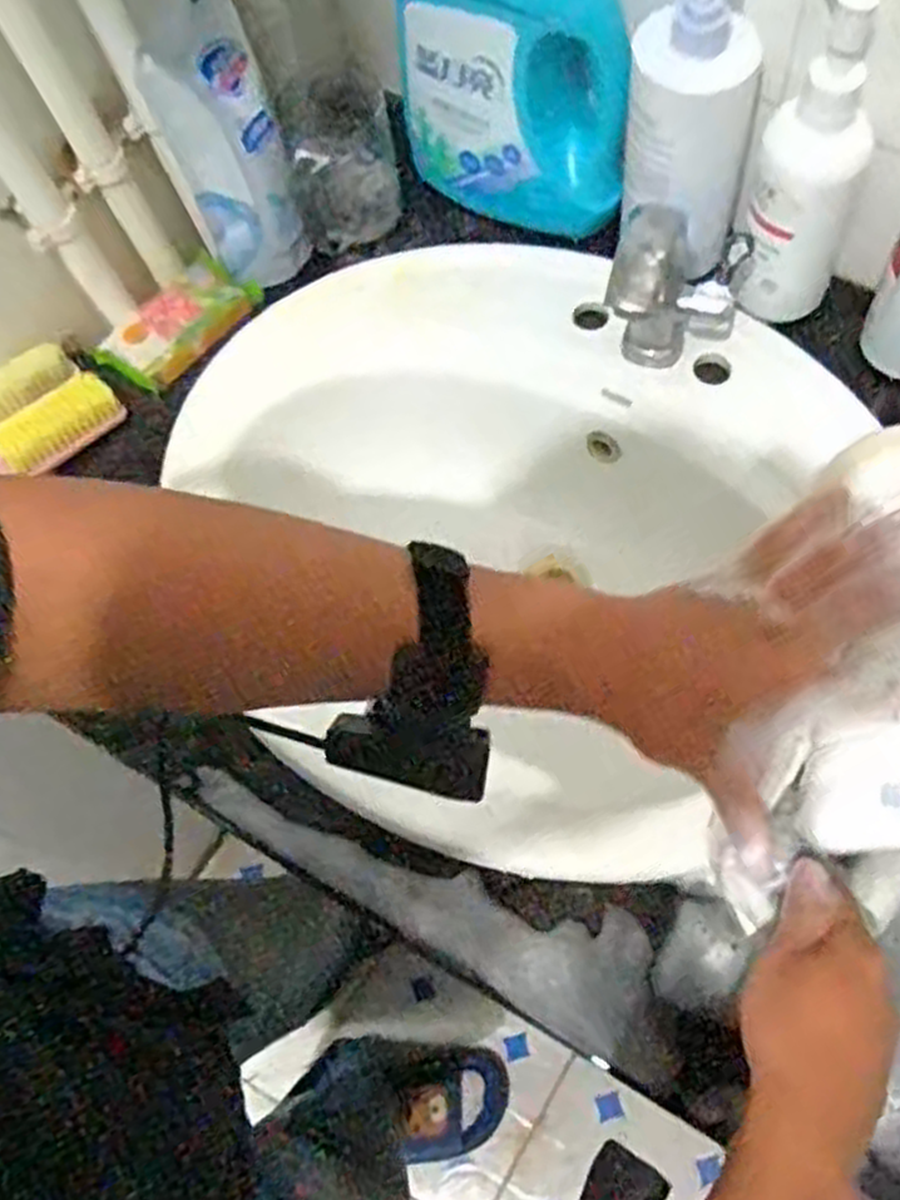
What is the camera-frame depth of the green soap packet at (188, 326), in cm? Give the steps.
Edge pixels: (121, 373), (232, 280)
True span parallel to the image plane ~ 10.7 cm
Apparent span = sqrt((232 - 121)**2 + (373 - 280)**2) = 145 px
Focal length ~ 900 px
Depth = focal length * true span / apparent span = 900 * 10.7 / 145 = 66.4 cm
